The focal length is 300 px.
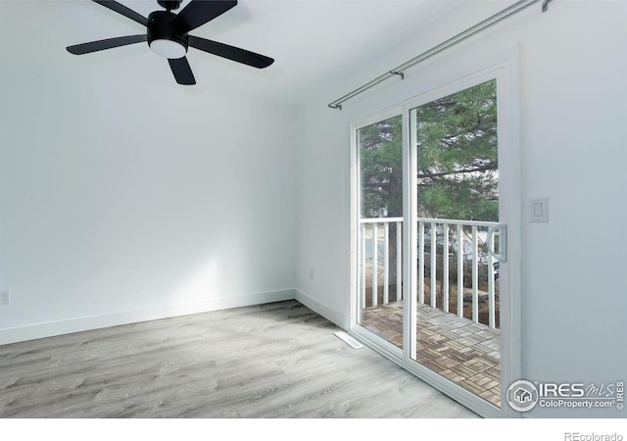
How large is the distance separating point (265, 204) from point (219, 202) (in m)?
0.54

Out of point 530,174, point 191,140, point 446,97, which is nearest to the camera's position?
point 530,174

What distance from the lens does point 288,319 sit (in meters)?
3.18

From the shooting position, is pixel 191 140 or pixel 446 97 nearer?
pixel 446 97

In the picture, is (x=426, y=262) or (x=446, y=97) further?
(x=426, y=262)

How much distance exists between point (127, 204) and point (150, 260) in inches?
24.4

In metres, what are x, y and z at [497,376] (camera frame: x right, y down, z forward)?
(1.24, 1.05, 2.04)

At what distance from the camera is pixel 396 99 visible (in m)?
2.28

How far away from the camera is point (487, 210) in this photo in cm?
190

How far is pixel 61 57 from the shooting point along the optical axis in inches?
99.9

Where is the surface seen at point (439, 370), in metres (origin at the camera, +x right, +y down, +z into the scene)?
(0.88, 1.05, 2.11)

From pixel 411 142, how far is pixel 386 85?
1.74 feet

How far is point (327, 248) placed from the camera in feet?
10.6

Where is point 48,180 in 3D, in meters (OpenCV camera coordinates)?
(-2.44, -0.37, 2.79)

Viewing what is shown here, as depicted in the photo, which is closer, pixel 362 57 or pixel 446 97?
pixel 446 97

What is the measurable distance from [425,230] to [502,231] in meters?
1.26

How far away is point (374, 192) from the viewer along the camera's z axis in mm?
2703

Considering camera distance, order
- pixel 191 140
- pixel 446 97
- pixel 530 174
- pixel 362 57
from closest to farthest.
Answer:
pixel 530 174
pixel 446 97
pixel 362 57
pixel 191 140

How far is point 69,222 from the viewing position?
286 centimetres

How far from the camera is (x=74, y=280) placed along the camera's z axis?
290 centimetres

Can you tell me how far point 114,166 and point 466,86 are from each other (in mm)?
3170

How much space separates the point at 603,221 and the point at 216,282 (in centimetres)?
333

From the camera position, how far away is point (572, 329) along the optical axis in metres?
1.37
